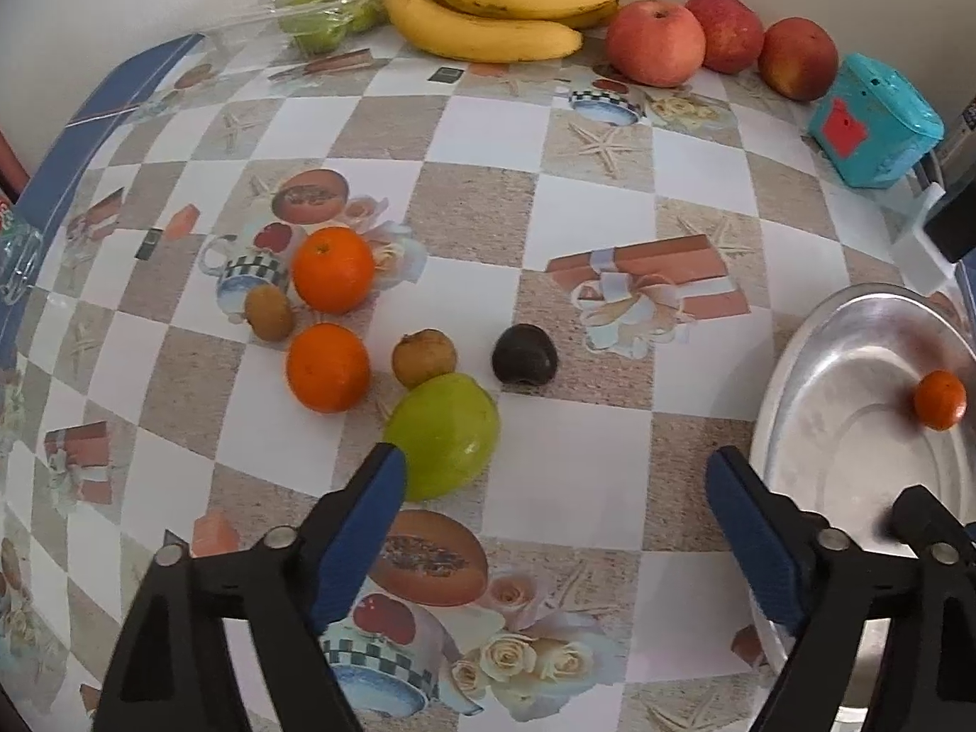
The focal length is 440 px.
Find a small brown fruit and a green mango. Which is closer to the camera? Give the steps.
Small brown fruit: pixel (424, 355), depth ≈ 16.4 cm
Green mango: pixel (444, 425), depth ≈ 14.2 cm
Depths: 14.2 < 16.4
Closer to the camera: green mango
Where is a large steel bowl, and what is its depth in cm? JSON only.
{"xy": [838, 435], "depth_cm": 18.6}
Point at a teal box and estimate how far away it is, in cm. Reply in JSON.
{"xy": [873, 124], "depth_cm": 21.7}
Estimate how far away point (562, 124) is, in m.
0.25
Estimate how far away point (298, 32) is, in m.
0.25
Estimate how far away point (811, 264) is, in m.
0.23
